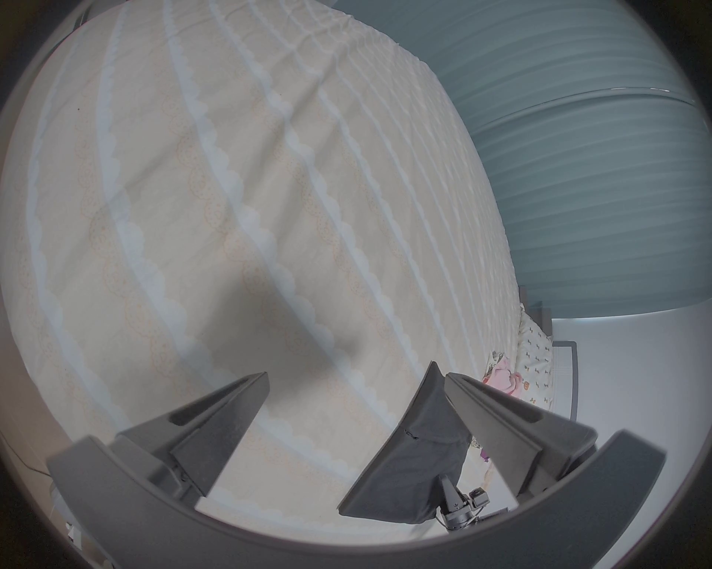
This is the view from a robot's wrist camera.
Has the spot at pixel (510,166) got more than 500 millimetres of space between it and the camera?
yes
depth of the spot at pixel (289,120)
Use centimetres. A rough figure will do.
14
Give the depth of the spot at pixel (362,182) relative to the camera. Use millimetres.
200
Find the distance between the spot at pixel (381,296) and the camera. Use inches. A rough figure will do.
8
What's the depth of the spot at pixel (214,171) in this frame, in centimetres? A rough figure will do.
11
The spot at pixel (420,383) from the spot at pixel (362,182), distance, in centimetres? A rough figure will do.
27
